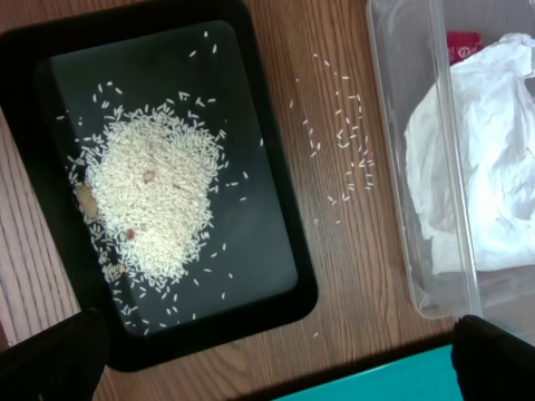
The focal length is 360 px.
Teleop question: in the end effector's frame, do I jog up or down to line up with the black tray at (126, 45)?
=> up
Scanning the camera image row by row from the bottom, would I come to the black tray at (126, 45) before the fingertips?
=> No.
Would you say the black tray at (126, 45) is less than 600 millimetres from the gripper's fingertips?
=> Yes.
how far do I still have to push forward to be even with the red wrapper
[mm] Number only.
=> 248
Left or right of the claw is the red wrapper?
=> right
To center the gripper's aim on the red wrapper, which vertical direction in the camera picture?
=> up
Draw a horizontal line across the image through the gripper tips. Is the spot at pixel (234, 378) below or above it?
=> Below.
